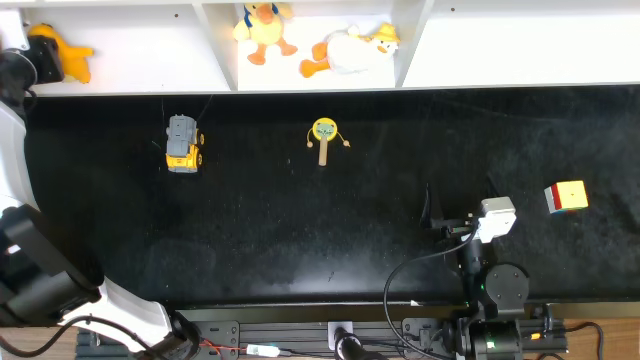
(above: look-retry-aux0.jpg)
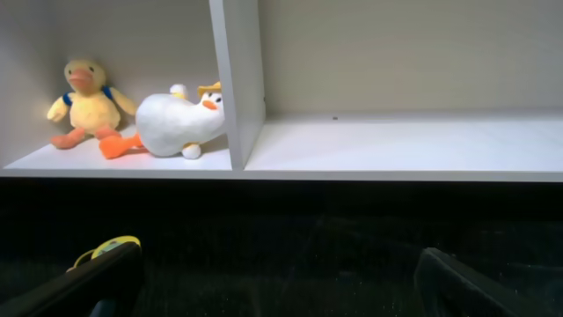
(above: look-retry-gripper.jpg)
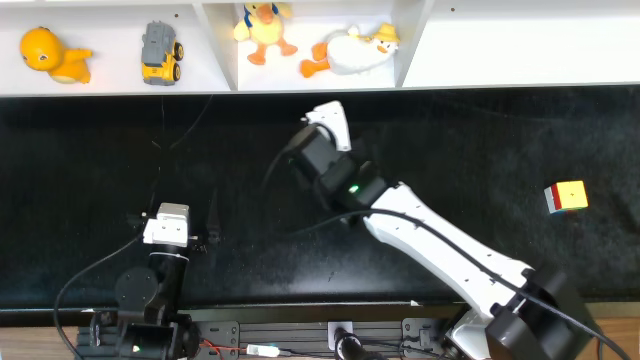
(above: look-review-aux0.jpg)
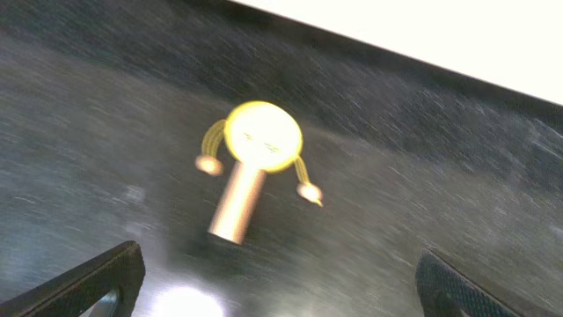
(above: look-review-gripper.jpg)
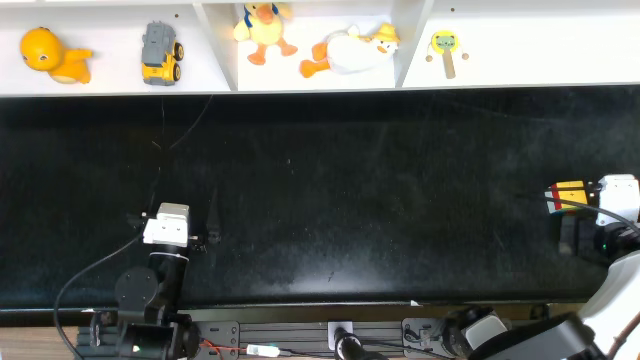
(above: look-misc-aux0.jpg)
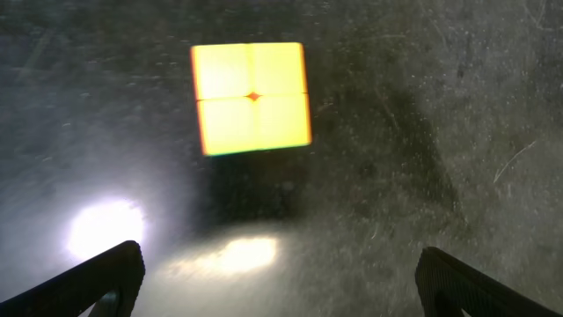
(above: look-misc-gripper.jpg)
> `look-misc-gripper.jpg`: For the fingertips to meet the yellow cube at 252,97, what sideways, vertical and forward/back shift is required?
left 1.4cm, up 3.7cm, forward 5.6cm
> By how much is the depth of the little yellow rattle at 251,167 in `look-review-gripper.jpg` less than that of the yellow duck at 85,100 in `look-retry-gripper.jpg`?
20.6cm
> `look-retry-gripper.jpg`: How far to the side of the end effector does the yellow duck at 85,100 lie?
left 28.4cm
